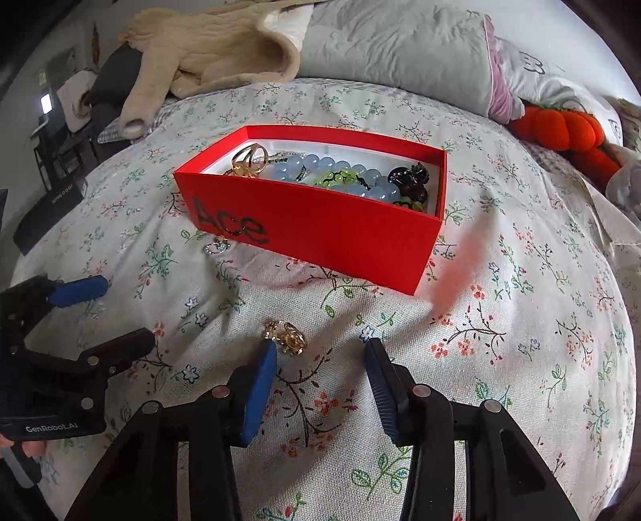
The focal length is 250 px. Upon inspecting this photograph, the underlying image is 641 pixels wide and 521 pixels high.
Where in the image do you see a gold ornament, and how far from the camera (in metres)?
(250, 160), 0.167 metres

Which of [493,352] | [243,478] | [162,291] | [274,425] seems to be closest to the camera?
[243,478]

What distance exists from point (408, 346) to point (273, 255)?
0.337 feet

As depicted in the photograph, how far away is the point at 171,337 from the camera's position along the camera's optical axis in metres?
0.130

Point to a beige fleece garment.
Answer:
(208, 52)

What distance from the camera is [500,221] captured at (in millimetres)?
177

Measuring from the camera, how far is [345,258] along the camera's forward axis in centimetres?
14.0

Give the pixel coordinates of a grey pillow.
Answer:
[401, 44]

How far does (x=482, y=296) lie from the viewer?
13.2 centimetres

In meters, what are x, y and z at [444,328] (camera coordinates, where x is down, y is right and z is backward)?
(0.026, 0.068, -0.122)

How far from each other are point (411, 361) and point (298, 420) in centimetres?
6.3

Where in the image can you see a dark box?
(52, 200)

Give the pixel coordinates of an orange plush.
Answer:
(561,124)

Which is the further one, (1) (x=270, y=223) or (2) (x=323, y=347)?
(1) (x=270, y=223)

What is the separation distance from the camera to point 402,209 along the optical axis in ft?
0.327

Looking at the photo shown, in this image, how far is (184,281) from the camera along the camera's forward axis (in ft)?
0.509

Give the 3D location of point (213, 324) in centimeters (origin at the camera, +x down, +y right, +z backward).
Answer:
(2.4, -6.1, -12.9)

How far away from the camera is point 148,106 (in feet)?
1.678

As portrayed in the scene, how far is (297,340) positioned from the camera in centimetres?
12.3

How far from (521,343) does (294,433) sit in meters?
0.149

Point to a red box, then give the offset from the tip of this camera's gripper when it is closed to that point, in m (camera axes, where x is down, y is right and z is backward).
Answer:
(321,225), offset (-0.067, -0.001, 0.001)

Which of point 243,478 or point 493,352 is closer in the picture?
point 243,478

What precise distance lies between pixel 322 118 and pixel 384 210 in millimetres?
348
